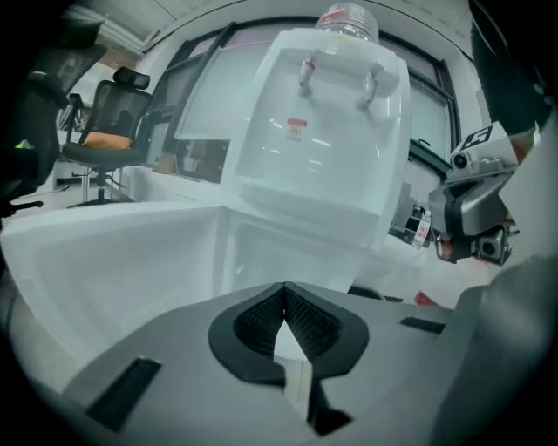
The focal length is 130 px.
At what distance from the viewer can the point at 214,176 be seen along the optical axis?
3.233ft

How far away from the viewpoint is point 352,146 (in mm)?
196

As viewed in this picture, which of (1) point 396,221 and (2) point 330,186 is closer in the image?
(2) point 330,186

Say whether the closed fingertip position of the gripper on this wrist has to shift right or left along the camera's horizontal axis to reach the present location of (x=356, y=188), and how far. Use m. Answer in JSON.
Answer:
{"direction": "right", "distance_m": 0.120}

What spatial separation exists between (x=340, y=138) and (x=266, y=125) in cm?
13.4

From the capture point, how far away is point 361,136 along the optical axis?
0.188m

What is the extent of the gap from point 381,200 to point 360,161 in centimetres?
7.6

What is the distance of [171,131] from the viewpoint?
3.036 ft

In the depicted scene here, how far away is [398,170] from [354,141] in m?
0.089

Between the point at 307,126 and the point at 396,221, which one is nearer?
the point at 307,126

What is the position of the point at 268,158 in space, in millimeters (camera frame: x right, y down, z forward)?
(-22, -111, 224)

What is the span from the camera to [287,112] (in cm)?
20.3

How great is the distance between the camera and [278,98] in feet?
0.615

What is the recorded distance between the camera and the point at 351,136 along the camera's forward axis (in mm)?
192

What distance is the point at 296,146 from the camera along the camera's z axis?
8.39 inches

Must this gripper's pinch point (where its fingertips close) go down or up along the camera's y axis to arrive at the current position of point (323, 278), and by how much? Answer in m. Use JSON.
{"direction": "down", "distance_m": 0.060}

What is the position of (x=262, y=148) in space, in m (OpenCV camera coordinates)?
(-0.033, -0.132, 0.222)

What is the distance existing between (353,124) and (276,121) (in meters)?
0.139

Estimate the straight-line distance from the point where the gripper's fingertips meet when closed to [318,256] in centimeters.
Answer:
13.9

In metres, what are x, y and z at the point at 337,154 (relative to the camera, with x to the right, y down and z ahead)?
(0.098, -0.114, 0.204)

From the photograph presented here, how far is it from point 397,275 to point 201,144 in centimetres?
167.8

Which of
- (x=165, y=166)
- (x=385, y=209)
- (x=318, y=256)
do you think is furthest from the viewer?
(x=165, y=166)

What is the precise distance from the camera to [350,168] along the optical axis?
203 mm

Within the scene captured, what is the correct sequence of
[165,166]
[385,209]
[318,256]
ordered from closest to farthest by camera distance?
[385,209] → [318,256] → [165,166]

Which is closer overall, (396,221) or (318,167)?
(318,167)

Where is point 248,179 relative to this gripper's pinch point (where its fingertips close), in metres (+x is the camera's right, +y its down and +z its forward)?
(-0.064, -0.125, 0.111)

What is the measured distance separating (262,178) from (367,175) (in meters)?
0.184
